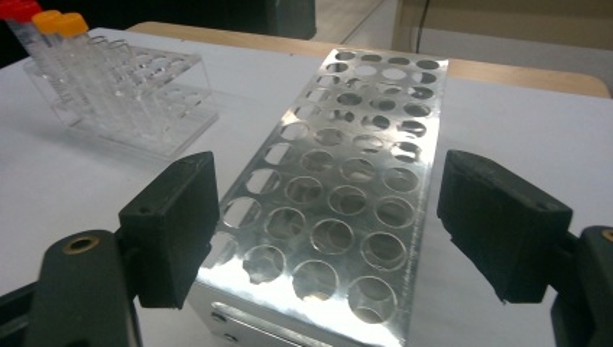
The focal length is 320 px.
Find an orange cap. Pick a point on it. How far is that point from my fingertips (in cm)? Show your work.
Where the fingertips would meet: pixel (331, 191), depth ≈ 11.2 cm
Orange cap: pixel (71, 25), depth ≈ 24.3 cm
Ahead = object depth - fingertip depth = 24.3 - 11.2 = 13.1 cm
Right of the fingertips ≈ -19.1 cm
Down from the fingertips ≈ -12.2 cm
Total distance = sqrt(ahead^2 + right^2 + down^2) = sqrt(13.1^2 + (-19.1)^2 + (-12.2)^2) = 26.2 cm
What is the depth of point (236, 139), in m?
0.322
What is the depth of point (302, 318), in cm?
12.1
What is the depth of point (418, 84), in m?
0.237
